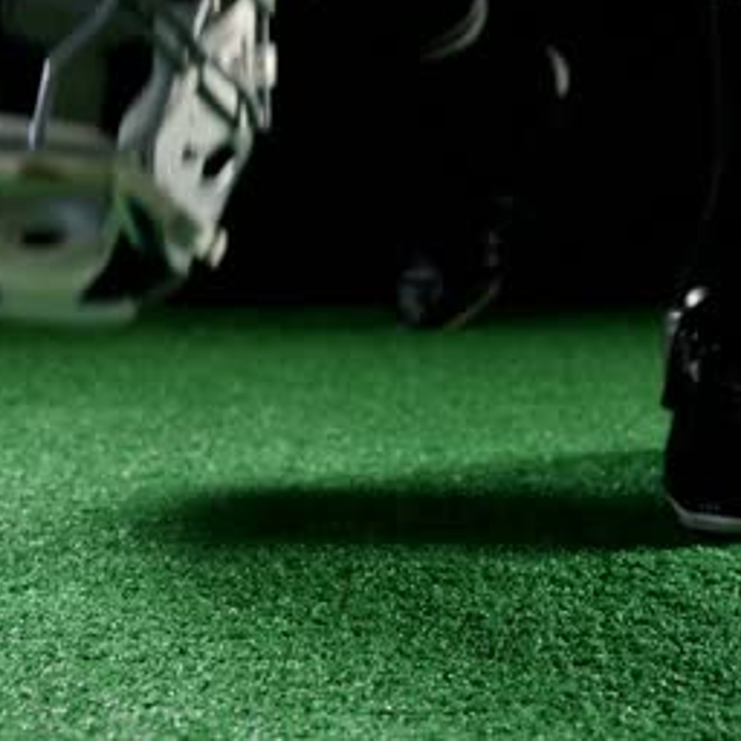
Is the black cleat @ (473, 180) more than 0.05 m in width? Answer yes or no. Yes
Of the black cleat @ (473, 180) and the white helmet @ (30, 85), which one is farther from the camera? The black cleat
